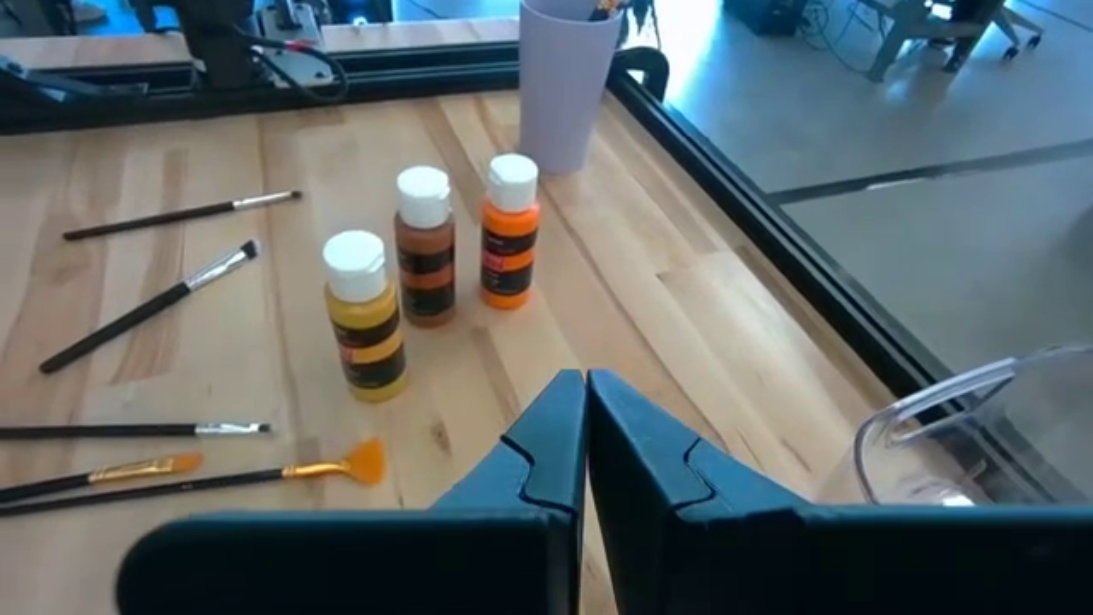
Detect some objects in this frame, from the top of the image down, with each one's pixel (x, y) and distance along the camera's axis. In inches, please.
lavender plastic cup: [564, 57], 15.8 in
orange paint bottle: [511, 209], 12.2 in
brown paint bottle: [424, 219], 11.4 in
black paintbrush: [248, 251], 14.7 in
yellow paint bottle: [362, 306], 10.1 in
clear plastic container: [1006, 431], 11.6 in
black paintbrush: [72, 431], 10.8 in
black paintbrush: [366, 463], 11.1 in
black paintbrush: [175, 463], 10.6 in

